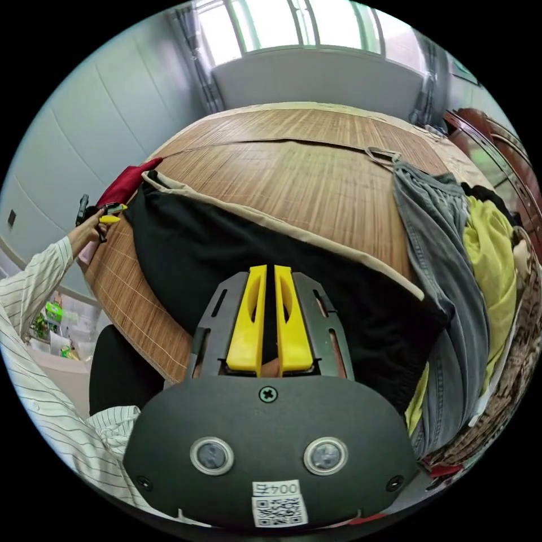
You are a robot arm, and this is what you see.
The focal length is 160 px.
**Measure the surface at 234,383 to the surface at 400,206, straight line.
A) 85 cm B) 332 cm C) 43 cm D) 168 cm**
C

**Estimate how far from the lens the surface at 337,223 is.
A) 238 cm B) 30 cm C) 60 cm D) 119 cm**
B

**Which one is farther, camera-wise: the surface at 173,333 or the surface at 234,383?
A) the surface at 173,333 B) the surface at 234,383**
A

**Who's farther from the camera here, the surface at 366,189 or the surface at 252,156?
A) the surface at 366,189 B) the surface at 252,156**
B

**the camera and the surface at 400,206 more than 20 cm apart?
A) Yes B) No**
A

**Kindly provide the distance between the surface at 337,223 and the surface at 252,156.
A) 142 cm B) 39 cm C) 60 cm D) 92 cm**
B

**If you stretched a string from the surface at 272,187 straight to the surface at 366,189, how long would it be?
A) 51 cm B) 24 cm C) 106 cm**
B

